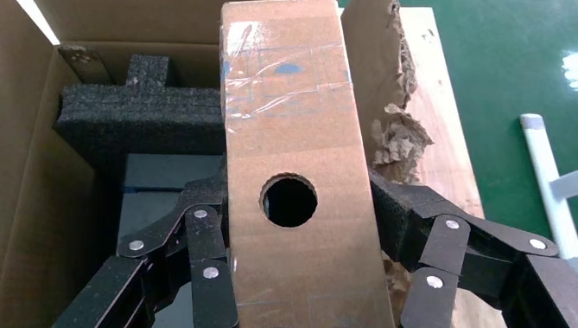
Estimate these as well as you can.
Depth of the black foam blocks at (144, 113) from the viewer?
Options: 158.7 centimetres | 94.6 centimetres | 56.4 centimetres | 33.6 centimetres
33.6 centimetres
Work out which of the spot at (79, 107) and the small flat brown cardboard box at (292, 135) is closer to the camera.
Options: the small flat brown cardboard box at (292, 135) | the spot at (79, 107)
the small flat brown cardboard box at (292, 135)
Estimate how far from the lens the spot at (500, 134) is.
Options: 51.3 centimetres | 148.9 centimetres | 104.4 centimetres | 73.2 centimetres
104.4 centimetres
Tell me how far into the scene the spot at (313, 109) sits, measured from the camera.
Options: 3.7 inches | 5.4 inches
5.4 inches
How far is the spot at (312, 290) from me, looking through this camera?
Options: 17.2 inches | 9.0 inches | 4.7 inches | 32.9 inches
4.7 inches
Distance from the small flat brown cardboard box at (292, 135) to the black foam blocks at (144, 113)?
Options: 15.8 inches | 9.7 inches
9.7 inches
